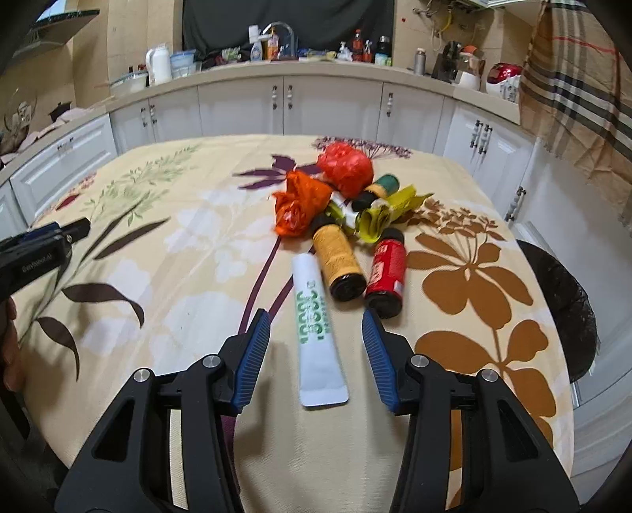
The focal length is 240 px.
Operator: Which would the camera see as farther away: the spot at pixel <457, 439> or the red bottle seen at <386, 272>? If something is missing from the image, reply missing.
Robot: The red bottle seen at <386, 272>
Operator: Where in the image do you see a red bag, and how far from the camera (in meters)? If something is missing from the image, reply missing.
Robot: <345, 167>, 0.227 m
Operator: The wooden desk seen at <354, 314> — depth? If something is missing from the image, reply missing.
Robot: missing
Operator: The spot at pixel <189, 291> and the orange wrapper seen at <298, 203>: distance? If something is missing from the image, reply missing.
Robot: 0.106 m
Operator: Give the pixel coordinates of a yellow-green wrapper. If something is missing from the image, reply missing.
Robot: <385, 215>
